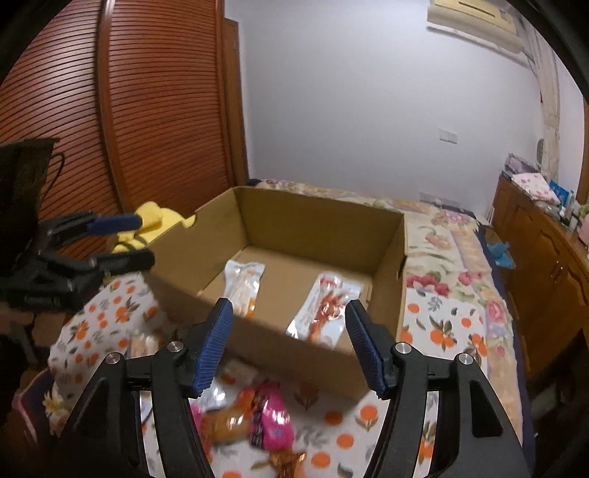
Prompt: What's the distance from my viewpoint to the cardboard box at 316,224?
Response: 373 mm

Prompt: What's the distance from my viewpoint to the spot at 225,54?
Response: 906 mm

Prompt: What's the distance from my viewpoint to the spot at 434,129?
Response: 1407 mm

Prompt: What's the distance from my viewpoint to the spot at 381,160?
Response: 1775 mm

Prompt: What's the distance from my viewpoint to the spot at 122,347?
Response: 250 mm

Prompt: What's the distance from my viewpoint to the spot at 299,210?
Response: 373 mm

